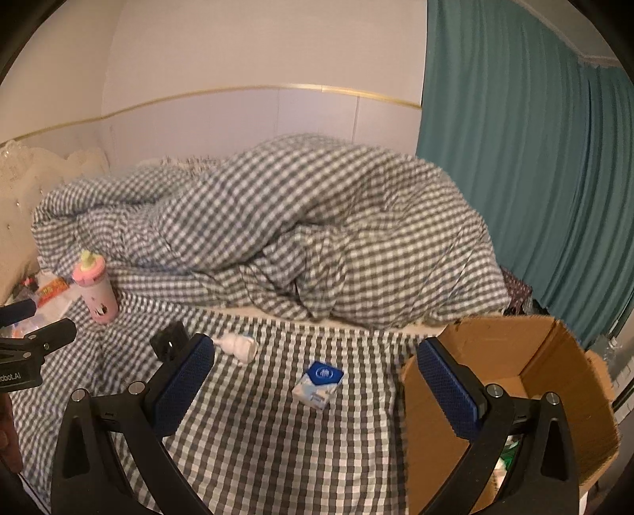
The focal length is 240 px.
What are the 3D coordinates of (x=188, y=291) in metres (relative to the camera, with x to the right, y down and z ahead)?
(-0.271, 0.054, 0.464)

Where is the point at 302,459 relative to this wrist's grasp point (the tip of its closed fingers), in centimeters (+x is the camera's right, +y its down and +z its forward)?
(-1.9, 21.2, 11.1)

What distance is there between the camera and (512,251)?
56.51 inches

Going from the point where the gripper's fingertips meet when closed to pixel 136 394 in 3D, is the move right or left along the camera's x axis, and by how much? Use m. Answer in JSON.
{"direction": "left", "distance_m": 0.062}

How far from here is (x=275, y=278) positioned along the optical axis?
0.452 metres

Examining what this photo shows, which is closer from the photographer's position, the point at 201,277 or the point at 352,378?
the point at 352,378

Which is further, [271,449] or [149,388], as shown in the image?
[271,449]

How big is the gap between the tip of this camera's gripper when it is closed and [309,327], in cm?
33.3

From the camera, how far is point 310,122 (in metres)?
1.062

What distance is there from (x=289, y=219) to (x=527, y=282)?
2152mm

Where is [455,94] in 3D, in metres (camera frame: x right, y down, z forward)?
(0.766, -0.942, 0.940)

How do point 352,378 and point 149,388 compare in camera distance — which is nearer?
point 149,388

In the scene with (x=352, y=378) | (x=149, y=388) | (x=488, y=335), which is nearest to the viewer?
(x=149, y=388)

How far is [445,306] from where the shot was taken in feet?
1.474

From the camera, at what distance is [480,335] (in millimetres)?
285

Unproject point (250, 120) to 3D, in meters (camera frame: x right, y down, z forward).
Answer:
(-0.339, -0.739, 1.058)

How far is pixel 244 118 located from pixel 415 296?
1169 millimetres

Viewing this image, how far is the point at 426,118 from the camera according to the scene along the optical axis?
104.0 cm

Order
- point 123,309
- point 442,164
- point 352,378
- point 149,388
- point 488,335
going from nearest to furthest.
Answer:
point 149,388 < point 488,335 < point 352,378 < point 123,309 < point 442,164

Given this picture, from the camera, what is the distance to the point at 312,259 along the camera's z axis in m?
0.406

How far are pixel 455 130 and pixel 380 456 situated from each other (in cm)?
146.6

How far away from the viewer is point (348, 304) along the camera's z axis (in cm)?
41.6

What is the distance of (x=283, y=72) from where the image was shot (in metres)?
0.929

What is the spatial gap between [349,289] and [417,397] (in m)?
0.209

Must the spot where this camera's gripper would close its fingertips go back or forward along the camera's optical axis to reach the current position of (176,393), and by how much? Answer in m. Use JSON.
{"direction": "back", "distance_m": 0.059}

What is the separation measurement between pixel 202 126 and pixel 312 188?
3.632 ft

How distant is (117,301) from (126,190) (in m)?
0.275
